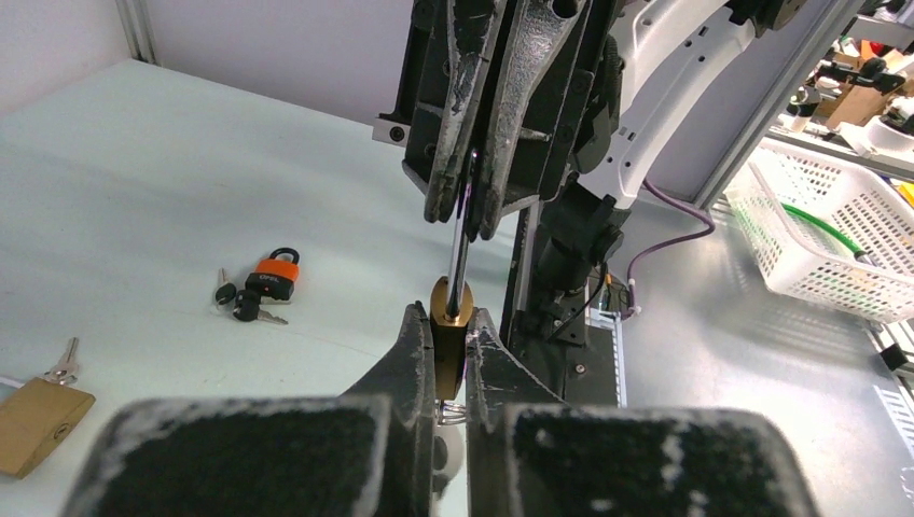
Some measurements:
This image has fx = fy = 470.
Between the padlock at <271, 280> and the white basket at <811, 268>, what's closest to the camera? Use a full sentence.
Of the white basket at <811, 268> and the padlock at <271, 280>, the one nearer the lens is the padlock.

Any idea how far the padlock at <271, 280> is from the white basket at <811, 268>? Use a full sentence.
The padlock at <271, 280> and the white basket at <811, 268> sit about 67.5 centimetres from each other.

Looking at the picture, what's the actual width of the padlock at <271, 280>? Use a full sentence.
Side to side, the width of the padlock at <271, 280> is about 4.3 centimetres.

